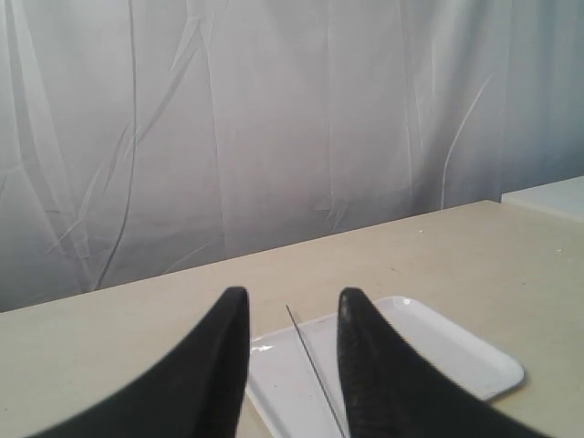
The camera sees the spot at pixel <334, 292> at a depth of 63.5cm.
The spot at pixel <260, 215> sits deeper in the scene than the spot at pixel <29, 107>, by 22.3cm.
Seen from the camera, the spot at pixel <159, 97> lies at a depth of 75.2cm.
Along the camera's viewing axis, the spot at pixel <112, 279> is 80.8cm out.
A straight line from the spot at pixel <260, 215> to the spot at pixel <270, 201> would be 3.6cm long.
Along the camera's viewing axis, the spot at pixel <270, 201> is 90.2cm out.
